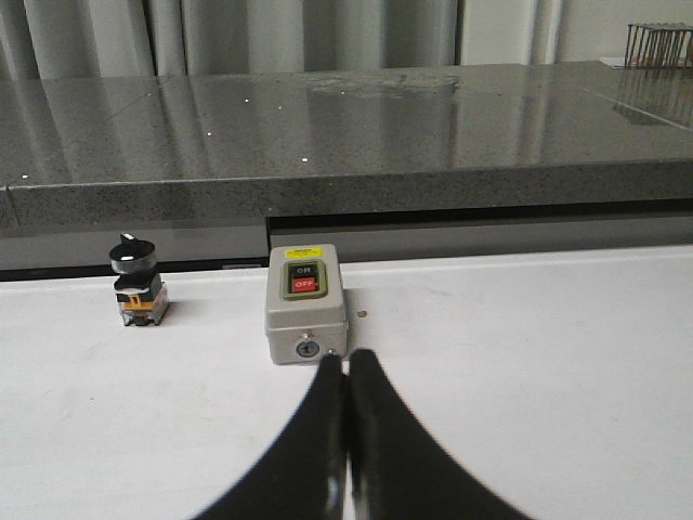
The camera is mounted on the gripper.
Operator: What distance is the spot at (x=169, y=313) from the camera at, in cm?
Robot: Roughly 46.4 centimetres from the viewpoint.
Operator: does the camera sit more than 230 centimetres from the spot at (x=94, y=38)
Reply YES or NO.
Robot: NO
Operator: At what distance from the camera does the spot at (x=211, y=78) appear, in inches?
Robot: Approximately 39.3 inches.
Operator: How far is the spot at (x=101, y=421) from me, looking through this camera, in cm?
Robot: Roughly 35.3 centimetres from the viewpoint.
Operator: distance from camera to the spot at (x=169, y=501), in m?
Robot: Approximately 0.299 metres.
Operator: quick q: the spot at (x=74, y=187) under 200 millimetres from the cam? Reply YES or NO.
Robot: NO
